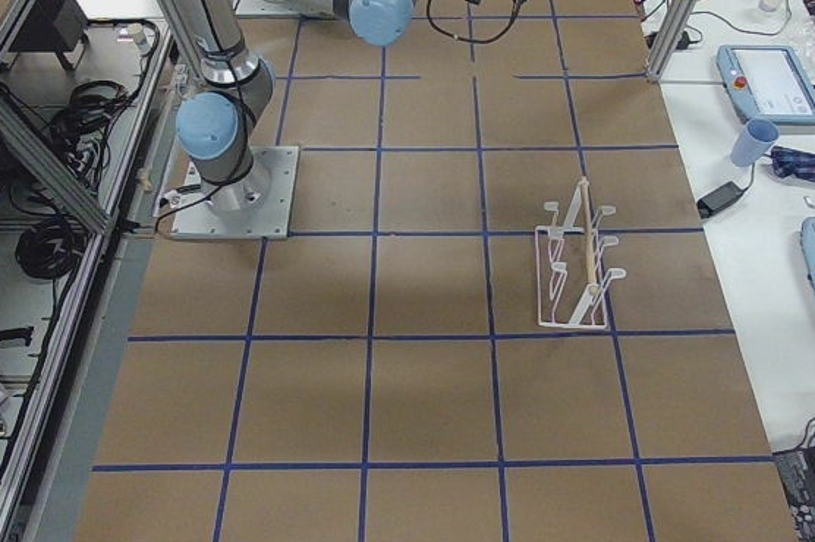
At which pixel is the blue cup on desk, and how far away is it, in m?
(755, 139), 1.297 m
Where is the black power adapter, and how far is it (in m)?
(720, 198), 1.288 m
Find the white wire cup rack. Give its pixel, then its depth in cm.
(572, 280), 111.8 cm
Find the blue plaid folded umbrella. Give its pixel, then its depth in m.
(786, 161), 1.330 m
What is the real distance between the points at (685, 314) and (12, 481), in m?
1.85
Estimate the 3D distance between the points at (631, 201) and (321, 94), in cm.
80.3
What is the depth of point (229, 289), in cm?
111.8
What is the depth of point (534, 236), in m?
1.17
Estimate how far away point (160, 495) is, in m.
0.92
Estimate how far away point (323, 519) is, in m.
0.91
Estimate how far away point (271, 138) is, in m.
1.32
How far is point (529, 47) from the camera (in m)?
1.47
